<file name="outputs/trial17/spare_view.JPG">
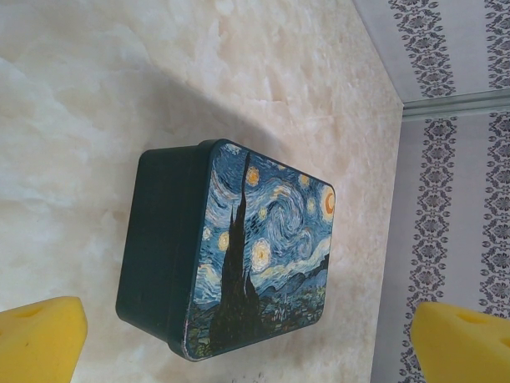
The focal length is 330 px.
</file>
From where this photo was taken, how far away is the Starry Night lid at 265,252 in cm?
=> 22.9
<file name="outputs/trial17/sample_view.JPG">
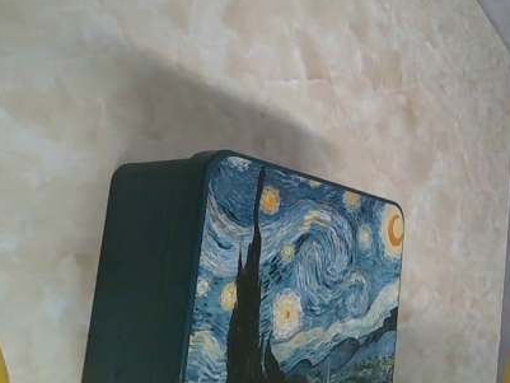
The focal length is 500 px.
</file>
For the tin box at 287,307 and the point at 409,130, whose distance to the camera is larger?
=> point at 409,130
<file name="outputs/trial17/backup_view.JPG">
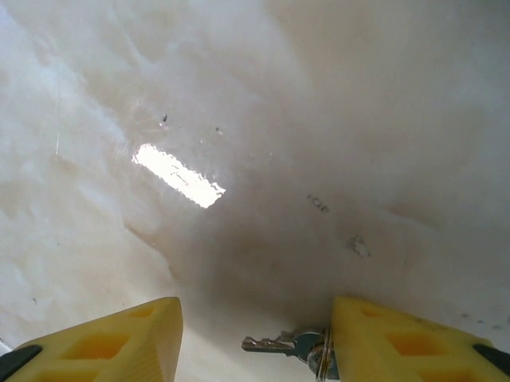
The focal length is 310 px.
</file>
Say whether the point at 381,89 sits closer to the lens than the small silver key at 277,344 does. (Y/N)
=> Y
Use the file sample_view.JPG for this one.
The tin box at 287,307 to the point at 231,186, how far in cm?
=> 6.7
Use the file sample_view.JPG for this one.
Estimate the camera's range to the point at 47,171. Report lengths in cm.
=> 22.9
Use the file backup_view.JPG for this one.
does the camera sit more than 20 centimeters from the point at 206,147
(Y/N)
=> N
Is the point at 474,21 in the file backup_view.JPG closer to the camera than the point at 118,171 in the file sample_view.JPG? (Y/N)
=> Y
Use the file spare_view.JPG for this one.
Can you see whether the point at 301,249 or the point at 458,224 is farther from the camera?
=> point at 458,224
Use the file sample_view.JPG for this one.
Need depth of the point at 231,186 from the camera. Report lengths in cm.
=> 21.0
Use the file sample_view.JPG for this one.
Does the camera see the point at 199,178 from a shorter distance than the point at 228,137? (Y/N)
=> Y
